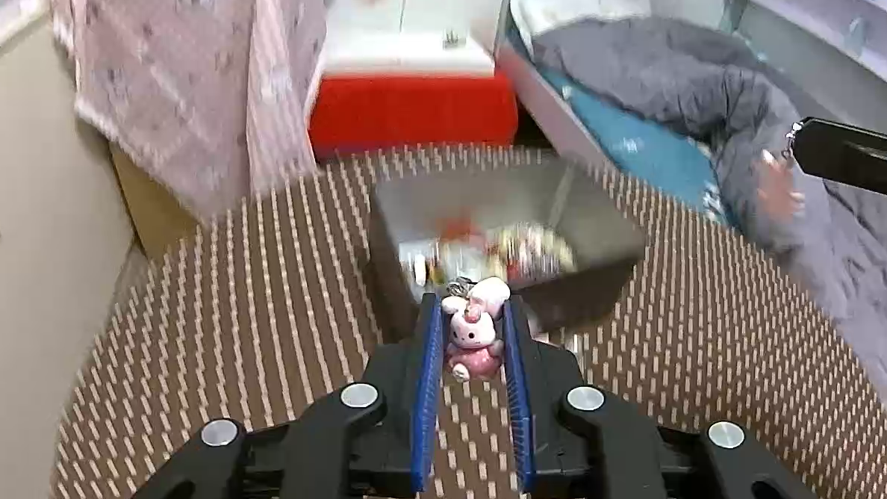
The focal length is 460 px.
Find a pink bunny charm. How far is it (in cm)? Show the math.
Pixel: (476, 349)
Opposite edges: (475, 284), (475, 377)
Apparent size = 377 - 284 = 93 px
Actual size ≈ 2.4 cm
Depth = focal length · actual size / apparent size = 460 · 2.4 / 93 = 11.9 cm
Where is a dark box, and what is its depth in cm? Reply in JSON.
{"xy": [551, 194], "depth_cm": 32.6}
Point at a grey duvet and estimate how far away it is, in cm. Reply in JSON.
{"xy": [704, 72], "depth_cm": 113.7}
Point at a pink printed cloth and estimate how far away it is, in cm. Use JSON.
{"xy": [194, 32], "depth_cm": 74.5}
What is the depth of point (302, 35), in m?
1.157
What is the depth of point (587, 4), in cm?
169.6
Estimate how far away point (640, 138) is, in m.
1.128
